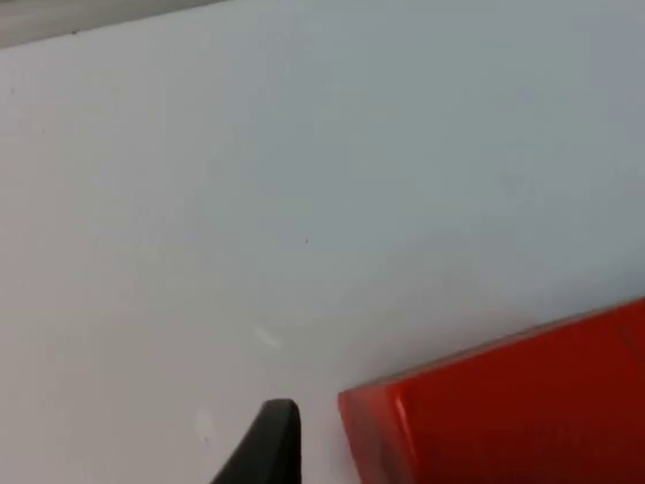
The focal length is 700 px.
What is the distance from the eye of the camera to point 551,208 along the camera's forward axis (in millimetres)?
172

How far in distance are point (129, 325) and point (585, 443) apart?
3.70 inches

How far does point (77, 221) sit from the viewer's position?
15.6 cm

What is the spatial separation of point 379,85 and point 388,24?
17mm

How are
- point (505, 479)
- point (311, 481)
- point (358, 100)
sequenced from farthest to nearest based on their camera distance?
point (358, 100)
point (311, 481)
point (505, 479)

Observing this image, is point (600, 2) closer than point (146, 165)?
No

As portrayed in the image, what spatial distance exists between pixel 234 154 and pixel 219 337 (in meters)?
0.04

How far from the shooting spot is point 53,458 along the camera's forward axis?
14.5cm

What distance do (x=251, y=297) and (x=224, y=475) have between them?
7.5cm

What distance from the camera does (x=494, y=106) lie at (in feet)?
0.58

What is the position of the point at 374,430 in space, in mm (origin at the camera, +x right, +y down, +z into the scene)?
(9, 33, 123)

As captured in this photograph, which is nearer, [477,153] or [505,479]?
[505,479]

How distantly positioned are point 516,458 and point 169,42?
12.0cm

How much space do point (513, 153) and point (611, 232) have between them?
1.20 inches

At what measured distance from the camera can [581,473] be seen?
0.11 m

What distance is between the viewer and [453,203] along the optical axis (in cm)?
16.9

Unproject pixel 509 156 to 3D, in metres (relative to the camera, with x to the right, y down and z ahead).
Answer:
(0.046, -0.021, 0.173)

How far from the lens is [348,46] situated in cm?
17.4

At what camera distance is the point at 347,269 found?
6.36 inches

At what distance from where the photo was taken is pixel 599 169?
0.577 ft

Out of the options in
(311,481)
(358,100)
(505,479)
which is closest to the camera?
(505,479)

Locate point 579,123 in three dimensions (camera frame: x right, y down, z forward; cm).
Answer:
(6.5, -3.0, 17.8)

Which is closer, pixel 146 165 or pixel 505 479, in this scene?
pixel 505 479
